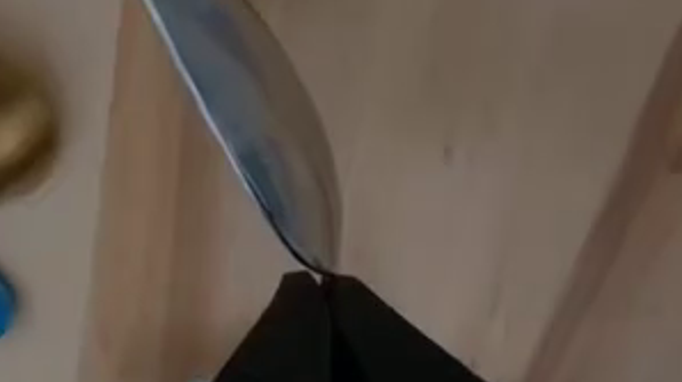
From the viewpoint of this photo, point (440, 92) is 13 centimetres away.
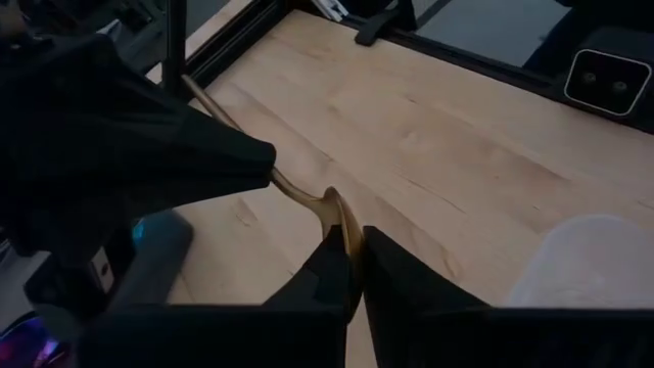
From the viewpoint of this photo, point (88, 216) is 12 centimetres away.
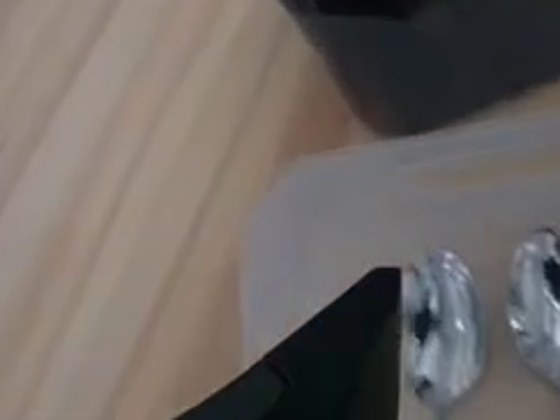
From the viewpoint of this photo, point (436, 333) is 24 centimetres away.
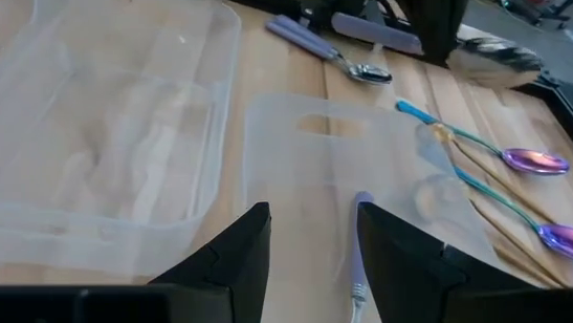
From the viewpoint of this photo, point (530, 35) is 351 centimetres away.
